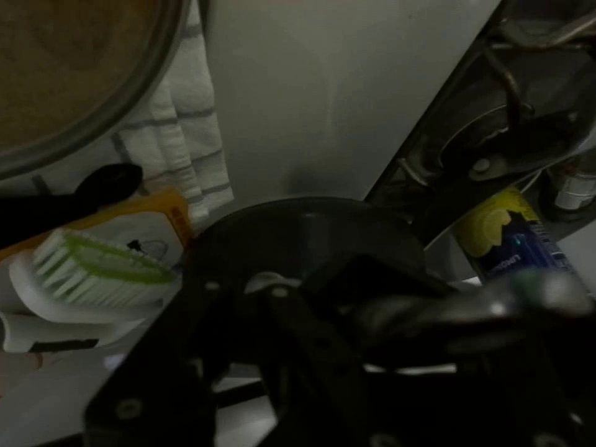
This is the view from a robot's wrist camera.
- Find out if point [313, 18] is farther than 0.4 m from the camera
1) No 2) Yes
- 1
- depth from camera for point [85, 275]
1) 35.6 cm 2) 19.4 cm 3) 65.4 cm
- 2
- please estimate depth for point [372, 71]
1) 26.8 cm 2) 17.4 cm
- 1
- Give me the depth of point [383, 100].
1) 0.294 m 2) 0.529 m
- 1
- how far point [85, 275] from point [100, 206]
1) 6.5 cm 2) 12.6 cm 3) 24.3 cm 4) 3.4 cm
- 4
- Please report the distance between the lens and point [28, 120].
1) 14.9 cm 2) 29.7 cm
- 1
